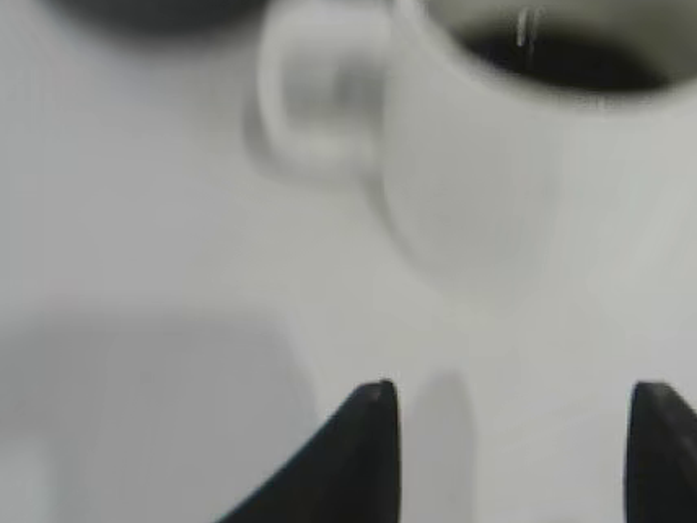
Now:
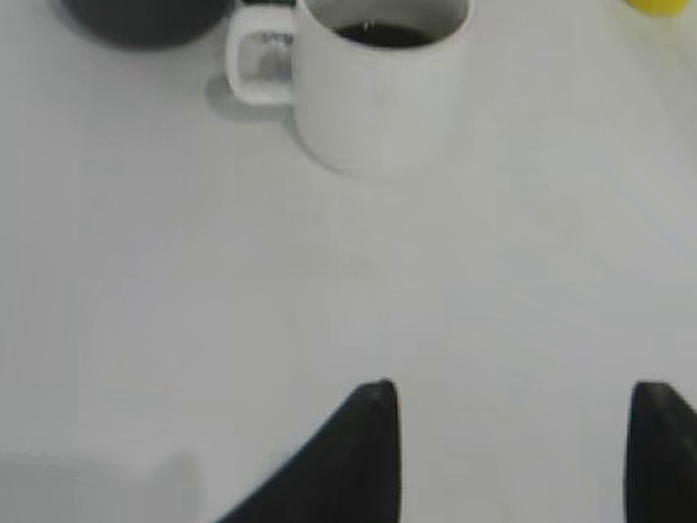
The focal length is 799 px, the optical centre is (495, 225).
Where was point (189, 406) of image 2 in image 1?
out of view
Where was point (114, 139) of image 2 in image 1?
[73, 204]
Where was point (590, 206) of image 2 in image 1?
out of view
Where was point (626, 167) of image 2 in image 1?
out of view
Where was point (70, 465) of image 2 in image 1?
out of view
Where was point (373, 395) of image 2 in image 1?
on the gripper
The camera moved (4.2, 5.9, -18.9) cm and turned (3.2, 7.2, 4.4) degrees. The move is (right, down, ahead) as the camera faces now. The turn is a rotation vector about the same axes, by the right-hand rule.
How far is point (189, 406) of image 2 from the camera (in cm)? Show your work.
Match in image 1: out of view, so can't triangulate
Estimated depth ≈ 32.9 cm
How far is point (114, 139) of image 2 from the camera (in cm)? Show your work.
Match in image 1: (73, 204)
Lens distortion: small
Without the rotation = (73, 204) rotated by (-3.2, -7.2, -4.4) degrees = (-65, 288)
Shift in x = -65 - 114 = -179 px
Pixels from centre = -65 - 495 = -560 px
Depth = (focal length · move right - pixels from centre · move ahead) / shift = (799 · 4.2 - (-560) · (-18.9)) / (-179) = (3355.8 - 10584) / (-179) = -7228.2 / (-179) = 40.4 cm
